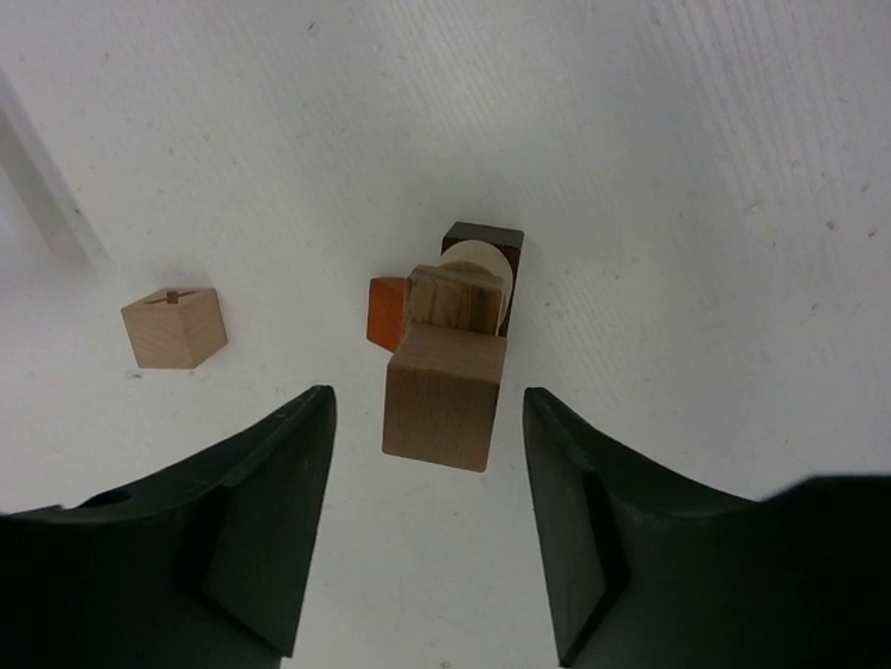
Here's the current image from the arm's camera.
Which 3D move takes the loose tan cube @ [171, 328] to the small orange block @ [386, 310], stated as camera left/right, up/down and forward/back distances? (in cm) 9.7 cm to the right, 0.8 cm up, 0.4 cm back
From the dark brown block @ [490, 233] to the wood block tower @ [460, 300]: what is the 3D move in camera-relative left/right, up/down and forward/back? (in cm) 1.3 cm to the left, 3.1 cm down, 5.2 cm back
